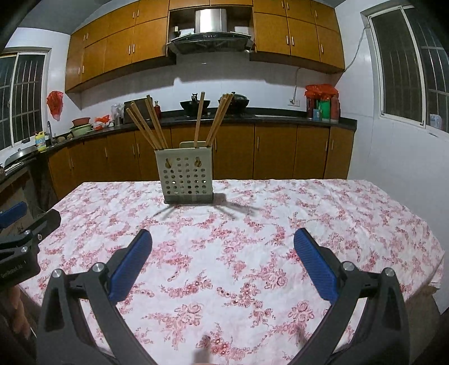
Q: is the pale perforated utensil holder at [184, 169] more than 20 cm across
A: no
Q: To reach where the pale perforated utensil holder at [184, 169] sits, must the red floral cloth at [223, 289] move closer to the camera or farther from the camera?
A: farther
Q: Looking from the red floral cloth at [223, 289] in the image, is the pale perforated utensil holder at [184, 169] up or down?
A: up
